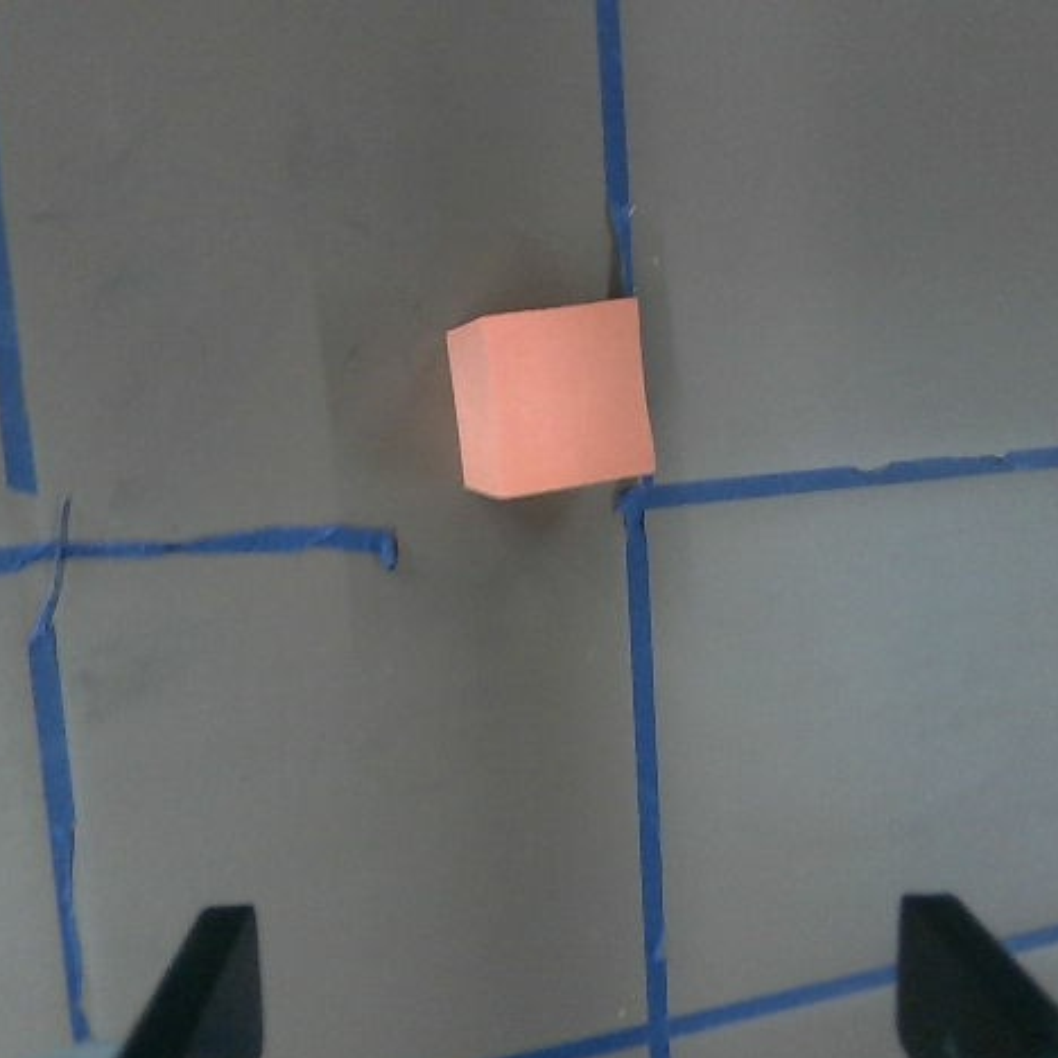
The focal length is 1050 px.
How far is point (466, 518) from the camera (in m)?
0.423
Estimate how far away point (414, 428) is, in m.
0.414
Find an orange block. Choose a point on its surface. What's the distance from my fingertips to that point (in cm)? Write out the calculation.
Where the fingertips would meet: at (571, 924), depth ≈ 16.0 cm
Orange block: at (550, 405), depth ≈ 36.5 cm
Forward = object depth − fingertip depth = 36.5 − 16.0 = 20.5 cm
Right of the fingertips ≈ 0.8 cm
Down from the fingertips ≈ -10.7 cm
Straight-line distance = √(forward² + right² + down²) = √(20.5² + 0.8² + (-10.7)²) = 23.1 cm
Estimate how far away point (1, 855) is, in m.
0.391
